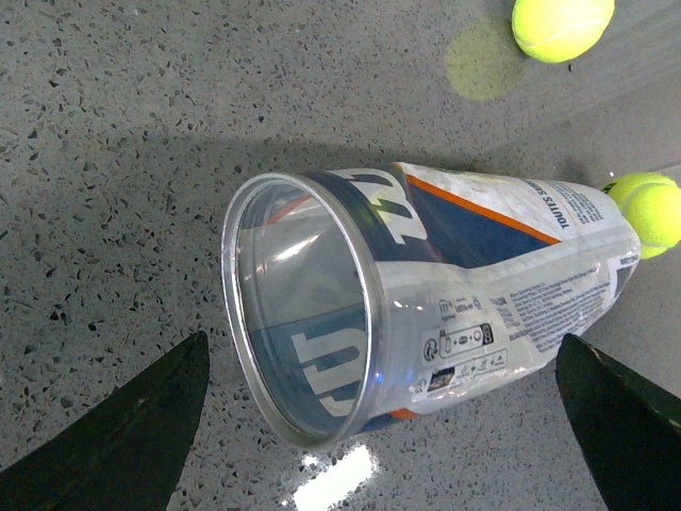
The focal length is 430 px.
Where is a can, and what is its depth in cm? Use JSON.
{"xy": [394, 292], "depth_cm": 10.6}
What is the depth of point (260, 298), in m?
0.15
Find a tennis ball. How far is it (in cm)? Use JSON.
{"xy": [554, 31], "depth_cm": 29.5}
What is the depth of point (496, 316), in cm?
13.7
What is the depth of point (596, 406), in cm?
8.6
